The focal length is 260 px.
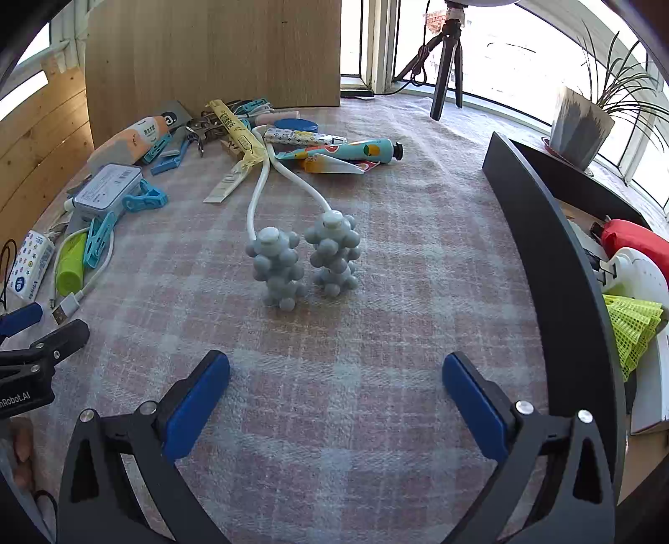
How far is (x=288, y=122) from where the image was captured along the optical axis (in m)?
0.246

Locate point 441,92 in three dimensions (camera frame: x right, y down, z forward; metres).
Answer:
(0.160, -0.281, 0.288)

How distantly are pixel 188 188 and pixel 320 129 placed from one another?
16.5cm

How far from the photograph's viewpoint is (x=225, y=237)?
0.162 m

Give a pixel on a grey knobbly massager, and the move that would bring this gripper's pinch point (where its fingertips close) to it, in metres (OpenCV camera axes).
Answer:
(334,247), offset (-0.001, -0.049, -0.026)

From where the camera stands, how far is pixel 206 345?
0.117 meters

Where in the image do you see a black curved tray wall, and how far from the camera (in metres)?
[555, 268], 0.113 metres

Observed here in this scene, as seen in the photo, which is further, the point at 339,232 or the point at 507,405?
the point at 339,232

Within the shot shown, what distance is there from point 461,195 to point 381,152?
78 millimetres

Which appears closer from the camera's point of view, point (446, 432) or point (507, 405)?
point (507, 405)

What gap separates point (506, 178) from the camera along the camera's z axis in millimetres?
177

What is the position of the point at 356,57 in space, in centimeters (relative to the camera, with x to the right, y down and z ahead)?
(4.2, -44.0, 37.1)

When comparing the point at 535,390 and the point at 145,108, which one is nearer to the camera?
the point at 535,390

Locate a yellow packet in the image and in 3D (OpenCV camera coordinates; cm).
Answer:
[238,130], at (-9.8, -15.1, 21.7)

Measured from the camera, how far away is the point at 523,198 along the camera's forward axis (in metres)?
0.152

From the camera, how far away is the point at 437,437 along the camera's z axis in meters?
0.092

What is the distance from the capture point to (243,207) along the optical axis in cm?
18.0

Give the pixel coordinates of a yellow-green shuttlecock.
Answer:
(632, 330)

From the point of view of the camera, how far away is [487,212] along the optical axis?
182mm

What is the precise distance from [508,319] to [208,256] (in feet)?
0.622

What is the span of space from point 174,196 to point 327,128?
7.36 inches
